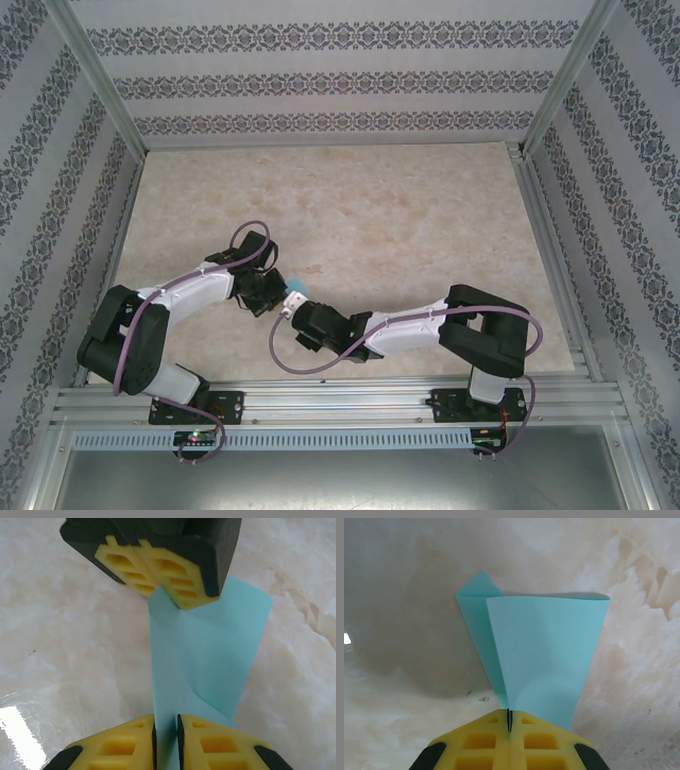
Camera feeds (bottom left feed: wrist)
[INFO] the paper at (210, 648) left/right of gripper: right
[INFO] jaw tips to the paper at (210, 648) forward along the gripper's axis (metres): 0.05
